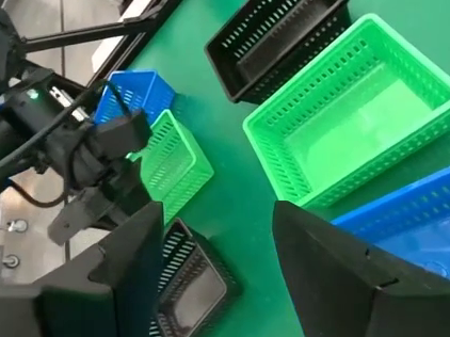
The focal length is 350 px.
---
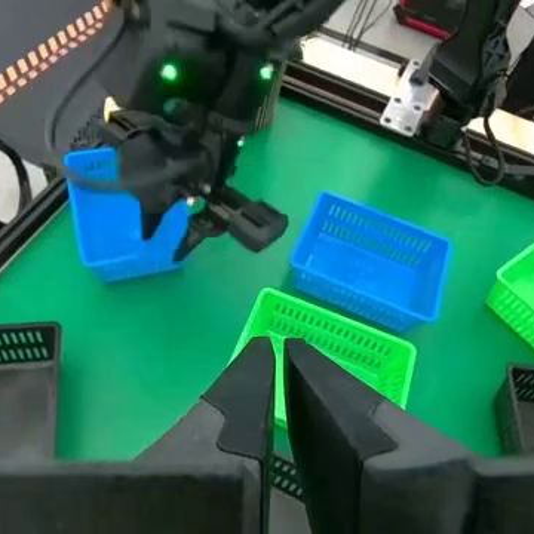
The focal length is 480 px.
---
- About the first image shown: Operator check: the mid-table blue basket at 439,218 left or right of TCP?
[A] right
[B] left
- A
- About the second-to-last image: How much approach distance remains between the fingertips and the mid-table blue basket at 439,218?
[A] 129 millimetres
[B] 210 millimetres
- A
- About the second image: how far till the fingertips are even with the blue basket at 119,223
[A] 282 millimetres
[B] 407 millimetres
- B
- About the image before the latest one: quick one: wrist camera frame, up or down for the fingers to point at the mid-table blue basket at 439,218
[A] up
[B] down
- B
